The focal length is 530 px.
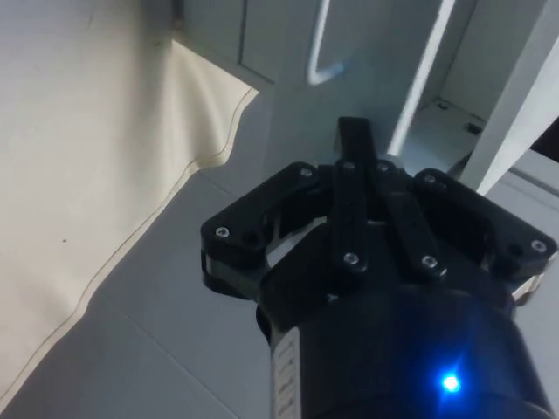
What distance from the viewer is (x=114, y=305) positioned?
1.39 m

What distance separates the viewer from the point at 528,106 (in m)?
0.38

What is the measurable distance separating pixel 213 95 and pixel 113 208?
0.18 metres

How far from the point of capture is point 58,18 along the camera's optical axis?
1.458ft

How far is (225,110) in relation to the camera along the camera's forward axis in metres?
0.68

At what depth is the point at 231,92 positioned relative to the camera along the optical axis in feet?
2.23

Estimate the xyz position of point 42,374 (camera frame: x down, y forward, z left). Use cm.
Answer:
(39.2, 134.6, 60.0)

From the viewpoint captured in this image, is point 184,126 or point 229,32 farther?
point 184,126

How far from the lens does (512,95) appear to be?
1.166ft

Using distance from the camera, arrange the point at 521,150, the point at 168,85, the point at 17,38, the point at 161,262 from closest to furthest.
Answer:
1. the point at 17,38
2. the point at 521,150
3. the point at 168,85
4. the point at 161,262

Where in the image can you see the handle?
(315,52)

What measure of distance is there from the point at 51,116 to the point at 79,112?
2.8 cm

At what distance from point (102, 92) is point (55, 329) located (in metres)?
0.32

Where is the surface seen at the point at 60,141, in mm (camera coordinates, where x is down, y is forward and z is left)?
(-74, 515, 212)

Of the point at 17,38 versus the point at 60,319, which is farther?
the point at 60,319

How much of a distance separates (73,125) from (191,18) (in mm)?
158

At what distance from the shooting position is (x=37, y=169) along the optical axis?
512 mm

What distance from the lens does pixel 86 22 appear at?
18.34 inches
